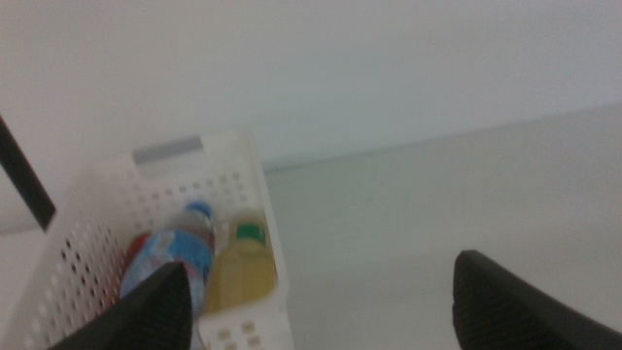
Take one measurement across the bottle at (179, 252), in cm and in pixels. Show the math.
Actual size ≈ 6.2 cm
Edge pixels: (142, 245), (212, 260)
Size in pixels = √((212 − 142)² + (260 − 245)²) = 72 px
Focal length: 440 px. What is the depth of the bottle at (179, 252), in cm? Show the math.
Distance = focal length × actual size / size in pixels = 440 × 6.2 / 72 = 37.9 cm
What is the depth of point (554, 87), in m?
0.630
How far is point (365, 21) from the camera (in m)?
0.556
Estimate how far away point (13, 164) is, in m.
0.364
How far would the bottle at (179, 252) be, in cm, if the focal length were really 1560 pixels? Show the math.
Distance = focal length × actual size / size in pixels = 1560 × 6.2 / 72 = 134.3 cm
